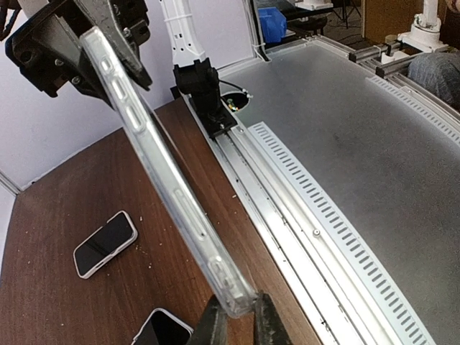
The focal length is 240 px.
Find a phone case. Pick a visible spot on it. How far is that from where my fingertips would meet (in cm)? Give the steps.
Where the fingertips would meet: at (239, 305), depth: about 9.3 cm
Phone case: at (235, 294), depth: about 7.7 cm
Forward = object depth - fingertip depth = 7.7 - 9.3 = -1.6 cm
Right of the fingertips: about -0.1 cm
Down from the fingertips: about -1.4 cm
Total distance = sqrt(forward^2 + right^2 + down^2) = sqrt((-1.6)^2 + (-0.1)^2 + (-1.4)^2) = 2.1 cm
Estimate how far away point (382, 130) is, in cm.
43.3
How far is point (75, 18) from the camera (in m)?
0.100
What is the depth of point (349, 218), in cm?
34.2
